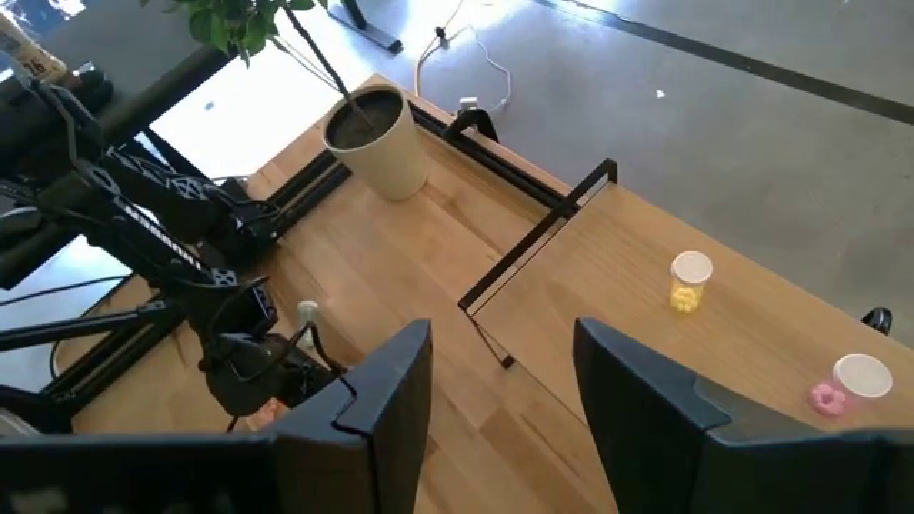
The fingertips will meet the pink bottle at pixel (856, 383) after a gripper-frame move of 9 in to the right, 4 in down and 5 in forward.
